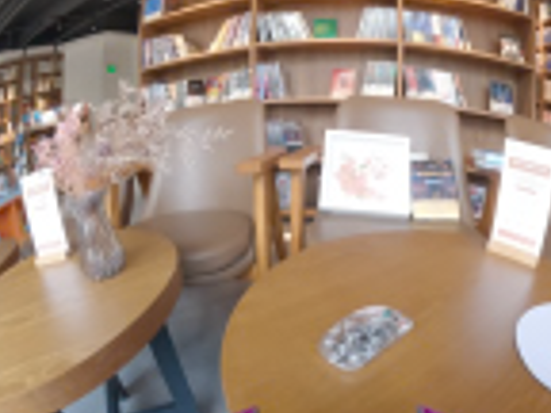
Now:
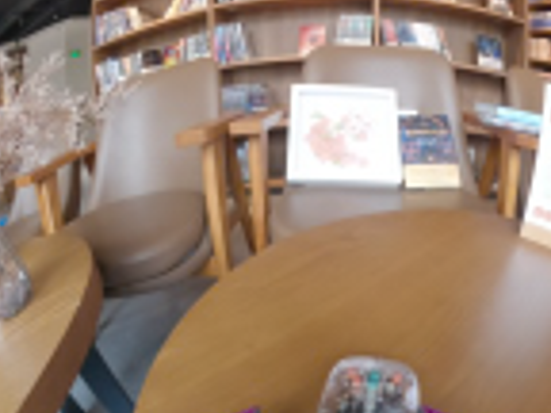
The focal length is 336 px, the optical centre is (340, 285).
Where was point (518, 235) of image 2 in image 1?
[487, 249]
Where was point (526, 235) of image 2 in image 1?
[493, 249]
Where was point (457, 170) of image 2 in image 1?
[457, 205]
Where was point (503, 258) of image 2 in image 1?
[468, 262]
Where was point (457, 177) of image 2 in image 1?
[456, 211]
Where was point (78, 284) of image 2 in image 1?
[169, 261]
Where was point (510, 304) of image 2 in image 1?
[466, 286]
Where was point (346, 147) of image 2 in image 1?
[367, 183]
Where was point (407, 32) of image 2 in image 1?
[427, 79]
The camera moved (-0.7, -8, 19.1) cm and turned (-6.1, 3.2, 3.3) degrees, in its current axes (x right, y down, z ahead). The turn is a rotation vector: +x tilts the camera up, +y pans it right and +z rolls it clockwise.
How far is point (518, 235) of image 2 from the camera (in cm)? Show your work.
Same point in image 1: (487, 249)
Lens distortion: too large to triangulate
Depth by eye ≈ 42.3 cm
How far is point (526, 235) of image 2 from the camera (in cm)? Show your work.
Same point in image 1: (493, 249)
Lens distortion: too large to triangulate
Depth by eye ≈ 41.7 cm
